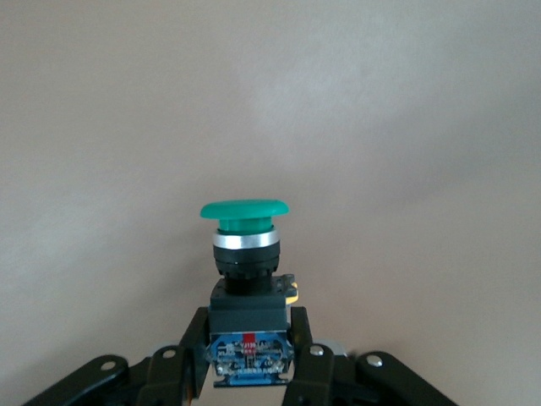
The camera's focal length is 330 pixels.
Q: what depth is the button at pixel (245, 279) at
(in millimeters) Answer in JSON.
A: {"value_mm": 138}
Q: What distance separates the point at (372, 123) from the button at pixel (245, 279)? (in millimeters) Answer in JSON.
A: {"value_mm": 220}
Q: Can you tell me whether the point at (257, 211) or the point at (428, 23) is closer to the camera? Answer in JSON.
A: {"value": "point at (257, 211)"}
Q: What's the distance from my viewpoint to the point at (372, 123)? (in millimeters) Answer in JSON.
A: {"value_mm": 301}
Q: Which is closer to where the photo was taken from, the point at (258, 211) or the point at (166, 156)? Answer in JSON.
A: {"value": "point at (258, 211)"}
Q: Estimate how far the point at (18, 345) lies from the point at (166, 156) in the physical scene. (in millimeters) Answer in JSON.
A: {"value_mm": 258}
Q: How far is the point at (258, 211) from the point at (428, 23)? (in millimeters) Answer in JSON.
A: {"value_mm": 263}
Q: What depth would a depth sensor at the camera report for the point at (18, 345)? (in millimeters) Answer in JSON.
A: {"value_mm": 341}
